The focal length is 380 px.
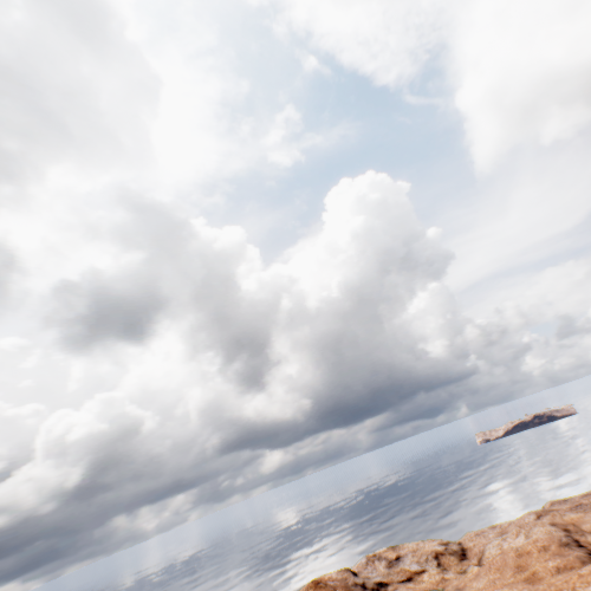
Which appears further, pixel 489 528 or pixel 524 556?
pixel 489 528

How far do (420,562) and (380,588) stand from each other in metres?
8.21

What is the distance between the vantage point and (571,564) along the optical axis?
24823mm

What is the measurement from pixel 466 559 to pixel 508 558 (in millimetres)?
8196

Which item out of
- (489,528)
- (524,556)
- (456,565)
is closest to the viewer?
(524,556)

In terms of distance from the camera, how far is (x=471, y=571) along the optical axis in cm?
3359

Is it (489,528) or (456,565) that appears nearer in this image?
(456,565)

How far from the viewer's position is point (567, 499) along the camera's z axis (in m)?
44.9

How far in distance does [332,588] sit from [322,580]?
3.71ft

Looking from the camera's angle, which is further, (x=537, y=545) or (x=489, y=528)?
(x=489, y=528)

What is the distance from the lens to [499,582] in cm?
2717

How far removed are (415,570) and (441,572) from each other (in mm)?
2479

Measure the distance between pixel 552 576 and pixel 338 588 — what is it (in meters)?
15.0

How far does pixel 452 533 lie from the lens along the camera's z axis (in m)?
76.0

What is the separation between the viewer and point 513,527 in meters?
37.7

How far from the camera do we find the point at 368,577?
105ft

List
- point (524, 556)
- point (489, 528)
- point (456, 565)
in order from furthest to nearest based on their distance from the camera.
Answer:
point (489, 528) > point (456, 565) > point (524, 556)

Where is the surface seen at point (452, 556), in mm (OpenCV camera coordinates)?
(15924, 26135, 36608)

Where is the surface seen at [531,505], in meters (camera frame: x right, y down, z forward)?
(49.57, 43.80, 74.83)

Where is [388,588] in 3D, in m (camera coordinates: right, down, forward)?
(7.90, 24.24, 30.69)

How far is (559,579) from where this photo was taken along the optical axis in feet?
71.7

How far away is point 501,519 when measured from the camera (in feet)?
241

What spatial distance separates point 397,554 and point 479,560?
7821 millimetres
